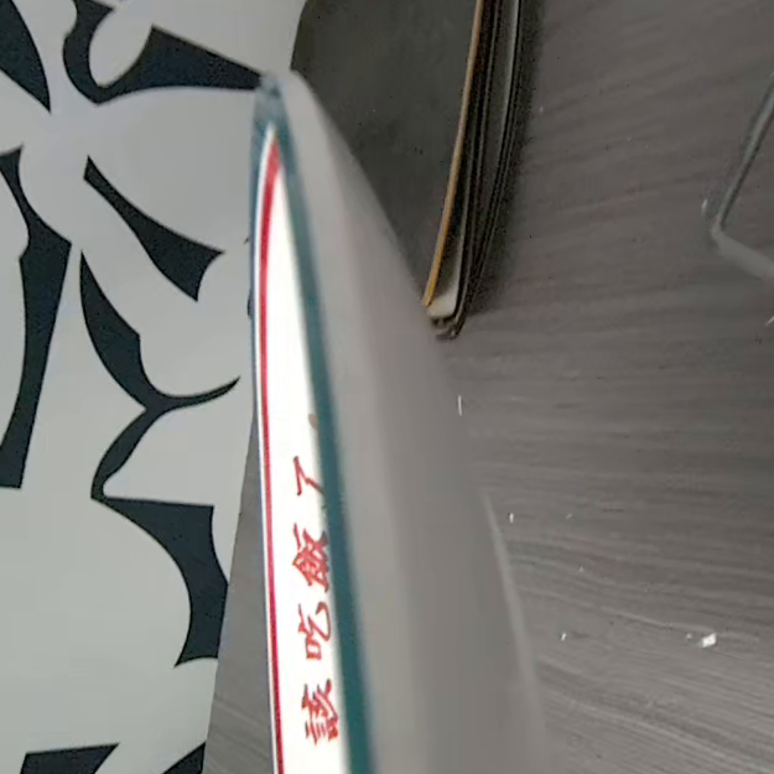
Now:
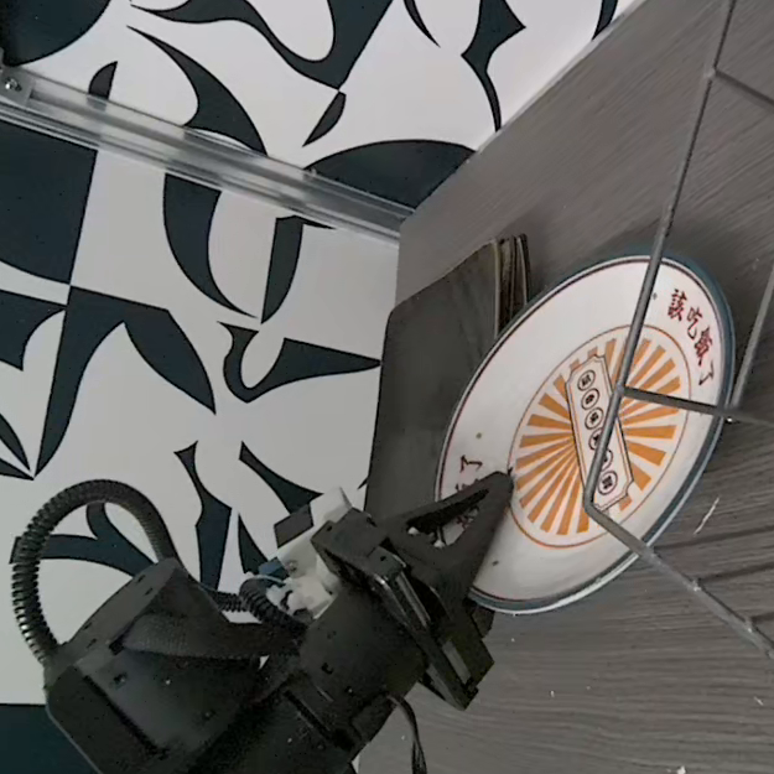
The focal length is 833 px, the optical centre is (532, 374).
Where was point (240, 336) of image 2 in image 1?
[89, 10]
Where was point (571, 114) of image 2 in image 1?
out of view
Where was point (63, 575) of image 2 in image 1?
out of view
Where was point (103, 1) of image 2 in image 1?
out of view
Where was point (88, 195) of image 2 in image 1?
out of view
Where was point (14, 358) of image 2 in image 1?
out of view
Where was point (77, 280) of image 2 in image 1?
out of view
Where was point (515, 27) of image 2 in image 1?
out of view
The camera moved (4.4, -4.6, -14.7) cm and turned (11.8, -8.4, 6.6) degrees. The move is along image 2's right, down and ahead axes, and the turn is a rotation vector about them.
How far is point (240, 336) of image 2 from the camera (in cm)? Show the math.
Same point in image 1: (89, 10)
Lens distortion: small, but non-square pixels can throw off triangulation
Depth ≈ 82.1 cm
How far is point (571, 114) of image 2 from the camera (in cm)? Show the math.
Same point in image 1: out of view, so can't triangulate
Depth ≈ 62.1 cm
